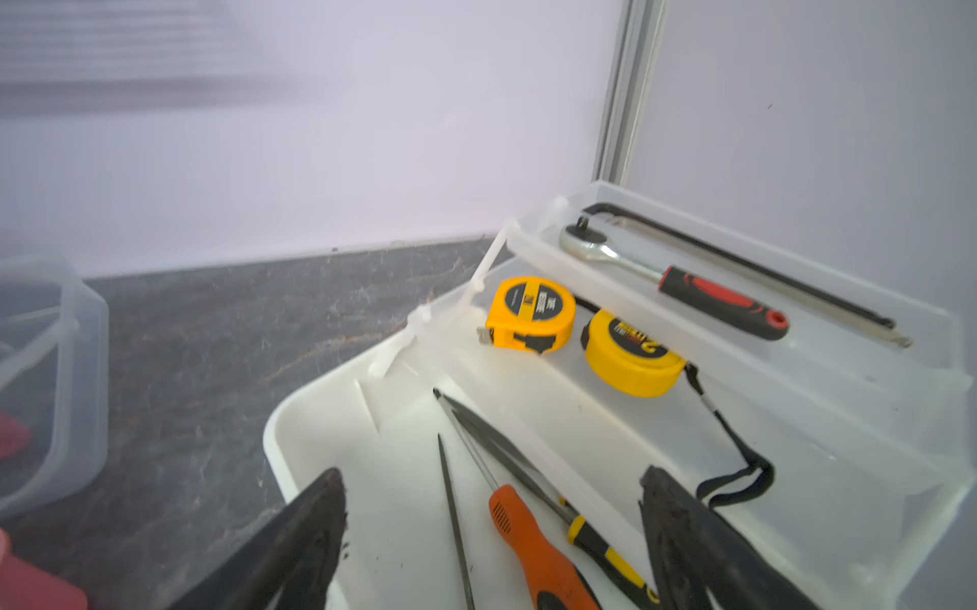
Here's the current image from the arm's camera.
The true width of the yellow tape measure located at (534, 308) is 6 centimeters.
